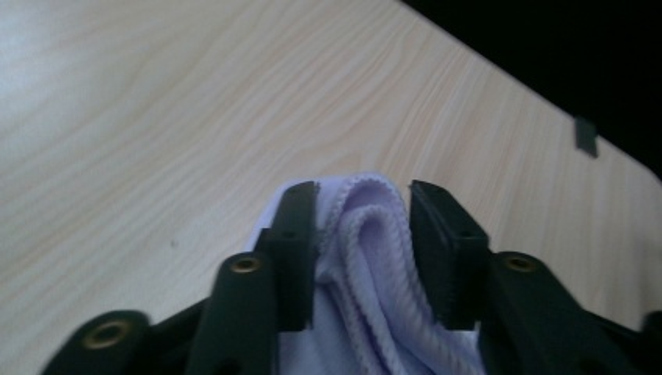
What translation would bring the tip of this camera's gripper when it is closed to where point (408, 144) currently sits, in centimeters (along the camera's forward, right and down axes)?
(11.6, 4.2, -3.7)

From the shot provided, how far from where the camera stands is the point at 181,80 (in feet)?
0.648

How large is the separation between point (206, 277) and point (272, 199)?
50 millimetres

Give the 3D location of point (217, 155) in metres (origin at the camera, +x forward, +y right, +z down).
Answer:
(0.180, -0.060, -0.017)

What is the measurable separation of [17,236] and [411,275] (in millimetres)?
152

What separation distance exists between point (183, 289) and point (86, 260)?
0.131ft

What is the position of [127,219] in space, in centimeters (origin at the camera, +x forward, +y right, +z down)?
(15.0, -9.1, 1.4)

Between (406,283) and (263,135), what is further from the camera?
(263,135)

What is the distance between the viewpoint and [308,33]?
257 millimetres

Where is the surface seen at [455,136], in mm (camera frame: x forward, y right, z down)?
(249, 91, -38)

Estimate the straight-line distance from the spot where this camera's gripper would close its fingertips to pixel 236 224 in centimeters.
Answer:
7.6

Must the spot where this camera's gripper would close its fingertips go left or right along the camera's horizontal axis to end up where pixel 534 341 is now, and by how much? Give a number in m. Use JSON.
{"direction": "right", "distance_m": 0.021}

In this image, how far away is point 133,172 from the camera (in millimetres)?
161

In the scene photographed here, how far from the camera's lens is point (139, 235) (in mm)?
148

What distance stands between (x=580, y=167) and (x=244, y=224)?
0.273 metres

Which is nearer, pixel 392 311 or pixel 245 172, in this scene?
pixel 392 311

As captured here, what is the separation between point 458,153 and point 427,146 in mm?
25

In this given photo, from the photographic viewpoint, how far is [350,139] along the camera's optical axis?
216 millimetres

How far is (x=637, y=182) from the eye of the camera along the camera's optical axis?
291 mm

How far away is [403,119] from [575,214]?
14.5cm

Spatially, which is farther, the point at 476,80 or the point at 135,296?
the point at 476,80

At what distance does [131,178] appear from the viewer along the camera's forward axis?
0.159 metres

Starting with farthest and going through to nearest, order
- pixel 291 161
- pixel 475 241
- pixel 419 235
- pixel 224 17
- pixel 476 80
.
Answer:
pixel 476 80 → pixel 224 17 → pixel 291 161 → pixel 419 235 → pixel 475 241

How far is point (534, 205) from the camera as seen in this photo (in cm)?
23.8

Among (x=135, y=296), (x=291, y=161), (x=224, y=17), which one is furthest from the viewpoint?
(x=224, y=17)

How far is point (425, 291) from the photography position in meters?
0.089

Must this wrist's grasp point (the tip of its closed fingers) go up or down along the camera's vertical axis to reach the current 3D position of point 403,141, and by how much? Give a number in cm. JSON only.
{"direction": "up", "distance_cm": 3.9}
